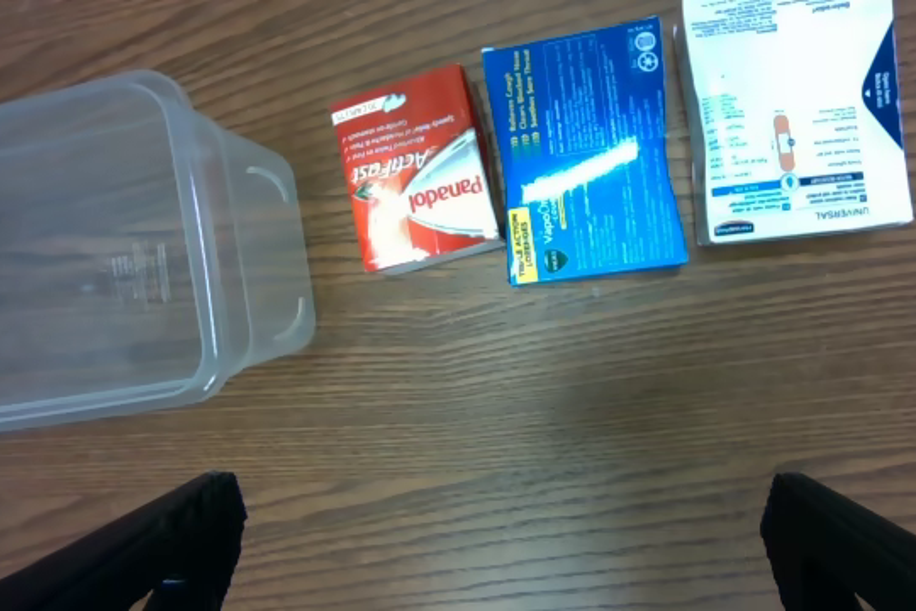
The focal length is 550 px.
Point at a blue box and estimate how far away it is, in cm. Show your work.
Position in the image: (584, 150)
Endpoints: (501, 162), (666, 142)
Apparent span = sqrt((666 - 501)^2 + (162 - 142)^2) = 166 px
Actual span: about 7.4 cm
Depth = focal length * actual span / apparent span = 550 * 7.4 / 166 = 24.5 cm
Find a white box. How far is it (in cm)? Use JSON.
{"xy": [793, 116], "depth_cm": 22.6}
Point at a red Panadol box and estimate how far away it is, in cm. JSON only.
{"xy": [418, 170], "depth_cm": 26.6}
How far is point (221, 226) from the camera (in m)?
0.23
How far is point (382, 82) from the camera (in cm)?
29.9
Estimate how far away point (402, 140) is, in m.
0.27
